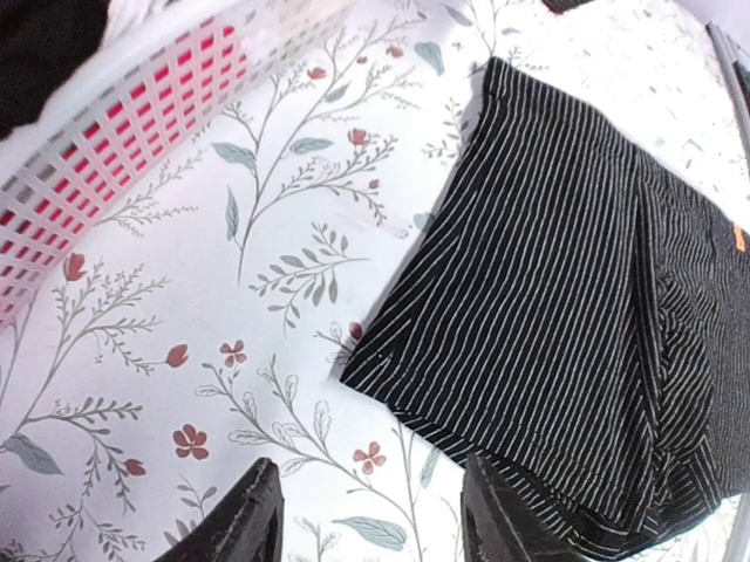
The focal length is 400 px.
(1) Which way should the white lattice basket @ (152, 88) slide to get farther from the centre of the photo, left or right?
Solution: left
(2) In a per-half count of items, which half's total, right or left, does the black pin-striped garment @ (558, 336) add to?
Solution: right
